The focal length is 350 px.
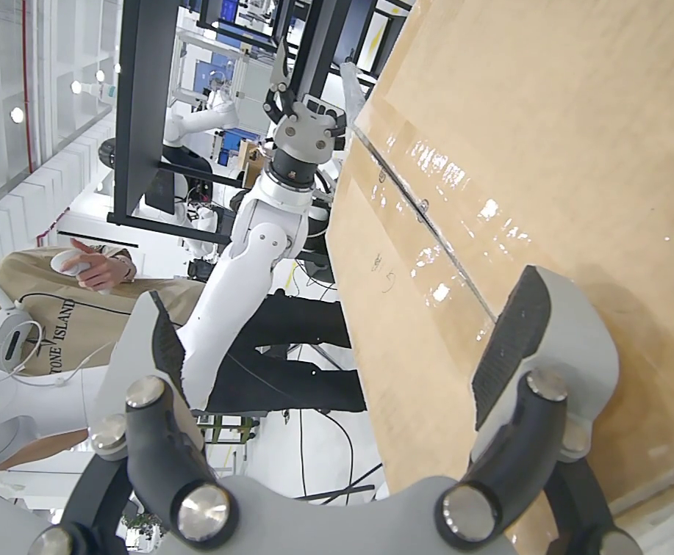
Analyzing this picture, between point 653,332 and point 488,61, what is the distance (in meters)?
0.134

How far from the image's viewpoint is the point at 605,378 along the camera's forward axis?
0.242 ft

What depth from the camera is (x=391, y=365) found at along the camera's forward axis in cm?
20.3

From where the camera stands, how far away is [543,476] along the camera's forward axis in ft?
0.207

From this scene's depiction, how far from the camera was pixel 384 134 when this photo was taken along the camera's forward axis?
0.800ft

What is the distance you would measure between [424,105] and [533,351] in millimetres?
171

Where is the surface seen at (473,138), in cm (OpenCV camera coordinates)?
(6.3, -6.4, 15.9)

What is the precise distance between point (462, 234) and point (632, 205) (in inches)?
2.78

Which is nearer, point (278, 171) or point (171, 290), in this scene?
point (278, 171)

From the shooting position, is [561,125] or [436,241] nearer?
[561,125]

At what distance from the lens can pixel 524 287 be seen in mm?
93

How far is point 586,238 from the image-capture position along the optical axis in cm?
10.4

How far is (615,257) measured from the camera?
9.5 centimetres

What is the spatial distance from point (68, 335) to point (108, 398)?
3.519ft

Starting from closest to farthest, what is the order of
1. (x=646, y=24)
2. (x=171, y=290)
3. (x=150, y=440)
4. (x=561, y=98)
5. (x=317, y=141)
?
(x=150, y=440)
(x=646, y=24)
(x=561, y=98)
(x=317, y=141)
(x=171, y=290)

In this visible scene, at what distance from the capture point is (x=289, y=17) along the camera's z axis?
4.438 feet

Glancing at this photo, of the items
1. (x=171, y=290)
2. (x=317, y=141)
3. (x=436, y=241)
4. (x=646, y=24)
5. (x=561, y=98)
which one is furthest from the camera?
(x=171, y=290)

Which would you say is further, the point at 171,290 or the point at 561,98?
the point at 171,290

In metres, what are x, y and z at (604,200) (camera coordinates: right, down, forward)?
(0.081, -0.022, 0.101)

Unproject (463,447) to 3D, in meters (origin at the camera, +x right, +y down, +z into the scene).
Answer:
(0.050, 0.069, 0.144)

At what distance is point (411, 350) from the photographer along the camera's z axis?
18.5 centimetres

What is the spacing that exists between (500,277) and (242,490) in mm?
110

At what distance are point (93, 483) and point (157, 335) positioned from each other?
3.4cm
